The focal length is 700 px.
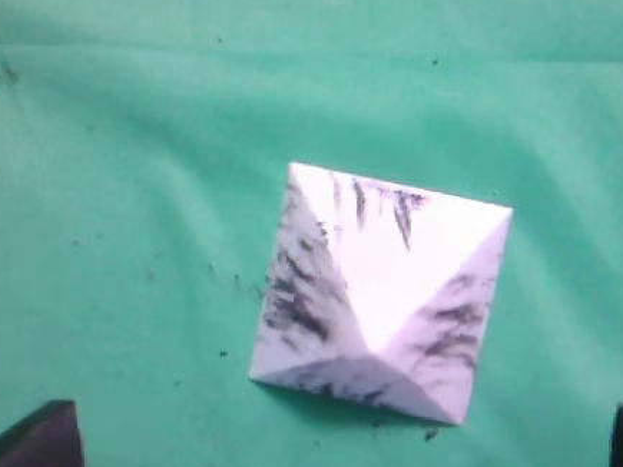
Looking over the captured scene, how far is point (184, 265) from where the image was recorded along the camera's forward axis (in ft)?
0.64

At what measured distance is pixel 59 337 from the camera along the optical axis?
0.656 feet

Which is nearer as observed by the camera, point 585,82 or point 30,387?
point 585,82

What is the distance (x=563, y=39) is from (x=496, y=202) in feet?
0.15

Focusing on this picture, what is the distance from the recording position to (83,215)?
19.6cm

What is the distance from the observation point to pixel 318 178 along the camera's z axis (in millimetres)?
187

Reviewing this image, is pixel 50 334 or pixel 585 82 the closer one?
pixel 585 82

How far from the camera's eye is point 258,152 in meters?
0.19

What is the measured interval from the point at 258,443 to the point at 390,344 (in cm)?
4.7

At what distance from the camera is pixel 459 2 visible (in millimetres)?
181

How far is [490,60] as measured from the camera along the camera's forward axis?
0.18 meters

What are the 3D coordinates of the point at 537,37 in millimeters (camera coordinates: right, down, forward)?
(58, -50, 179)

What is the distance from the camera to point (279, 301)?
0.19 m

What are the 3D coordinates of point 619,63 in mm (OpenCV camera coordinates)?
(79, -43, 177)
